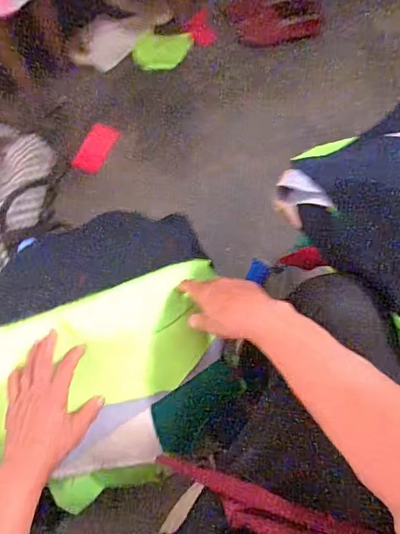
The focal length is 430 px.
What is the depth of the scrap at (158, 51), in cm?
113.4
